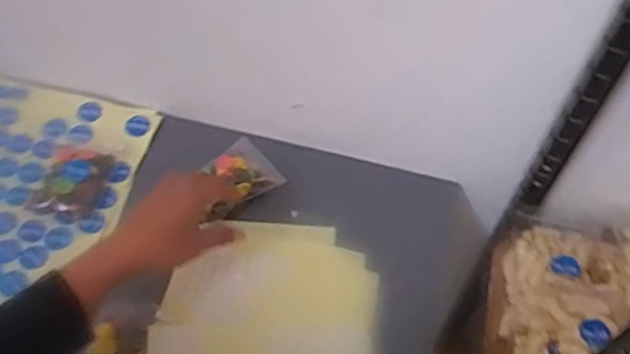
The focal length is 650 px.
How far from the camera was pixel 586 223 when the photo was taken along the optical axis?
707 mm

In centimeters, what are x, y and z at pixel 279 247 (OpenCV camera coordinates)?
(-3.7, 7.3, 68.0)

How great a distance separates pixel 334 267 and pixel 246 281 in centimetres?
9.0

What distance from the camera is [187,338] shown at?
61.8cm

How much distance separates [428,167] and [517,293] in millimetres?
168

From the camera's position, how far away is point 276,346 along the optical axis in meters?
0.621

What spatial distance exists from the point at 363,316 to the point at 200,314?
15.8 cm

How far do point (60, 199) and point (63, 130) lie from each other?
0.101 metres

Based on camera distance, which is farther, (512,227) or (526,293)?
(512,227)

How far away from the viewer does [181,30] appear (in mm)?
640

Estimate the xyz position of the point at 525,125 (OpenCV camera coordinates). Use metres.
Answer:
(0.223, -0.055, 0.694)

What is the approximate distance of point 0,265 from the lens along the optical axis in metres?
0.654

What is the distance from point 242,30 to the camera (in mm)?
654

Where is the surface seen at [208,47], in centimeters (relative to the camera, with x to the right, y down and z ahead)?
(-10.8, -13.2, 66.3)

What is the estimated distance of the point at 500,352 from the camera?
0.660m

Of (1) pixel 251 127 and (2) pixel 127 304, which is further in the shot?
(1) pixel 251 127

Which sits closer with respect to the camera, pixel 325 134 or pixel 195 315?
pixel 195 315

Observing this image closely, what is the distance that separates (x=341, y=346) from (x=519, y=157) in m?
0.281

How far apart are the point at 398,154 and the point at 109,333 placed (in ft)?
1.186

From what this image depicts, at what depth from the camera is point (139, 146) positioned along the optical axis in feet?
2.451

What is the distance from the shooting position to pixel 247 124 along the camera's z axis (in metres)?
0.735
